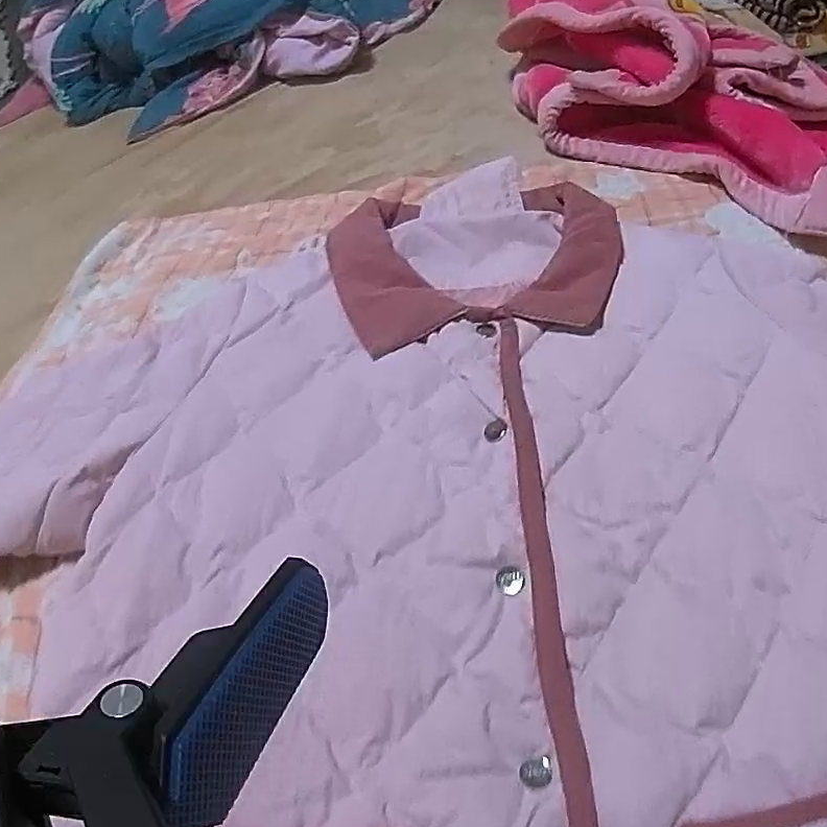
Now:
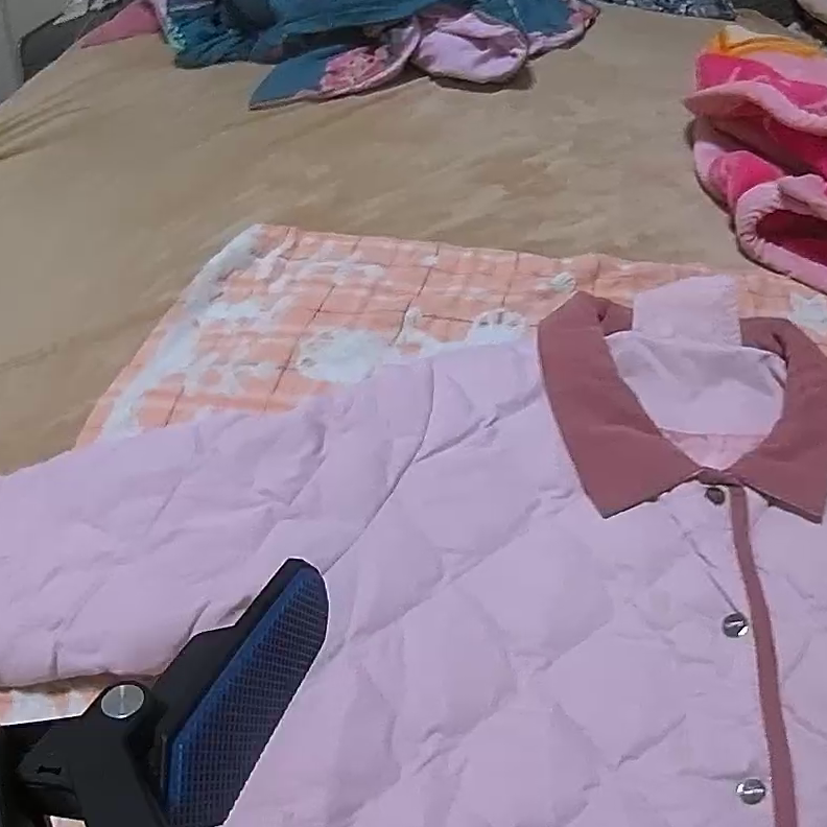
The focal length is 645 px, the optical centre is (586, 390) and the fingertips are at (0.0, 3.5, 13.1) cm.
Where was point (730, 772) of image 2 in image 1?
[481, 558]
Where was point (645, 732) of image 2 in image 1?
[400, 529]
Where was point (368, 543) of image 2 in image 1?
[180, 413]
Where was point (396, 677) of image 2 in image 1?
[192, 511]
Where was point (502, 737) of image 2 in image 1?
[278, 550]
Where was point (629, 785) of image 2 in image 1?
[384, 579]
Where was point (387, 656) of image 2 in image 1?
[187, 496]
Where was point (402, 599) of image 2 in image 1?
[204, 451]
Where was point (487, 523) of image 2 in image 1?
[277, 382]
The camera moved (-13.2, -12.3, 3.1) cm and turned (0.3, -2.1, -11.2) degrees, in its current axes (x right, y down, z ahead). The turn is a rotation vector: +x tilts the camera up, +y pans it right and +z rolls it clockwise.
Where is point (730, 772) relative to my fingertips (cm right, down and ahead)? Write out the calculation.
In image 1: (481, 558)
Lens distortion: too large to triangulate
Estimated depth: about 29.0 cm
Right of the camera: about 7.6 cm
Down from the camera: about 20.1 cm
Offset = (right, down, depth) - fingertips = (7.6, 20.1, 29.0) - (0.0, 3.5, 13.1) = (7.6, 16.6, 15.9) cm
Is that point where the fingertips would close? no
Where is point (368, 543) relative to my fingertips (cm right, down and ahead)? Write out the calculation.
In image 1: (180, 413)
Lens distortion: too large to triangulate
Estimated depth: about 35.2 cm
Right of the camera: about -12.7 cm
Down from the camera: about 8.9 cm
Offset = (right, down, depth) - fingertips = (-12.7, 8.9, 35.2) - (0.0, 3.5, 13.1) = (-12.7, 5.4, 22.1) cm
Is that point where the fingertips would close? no
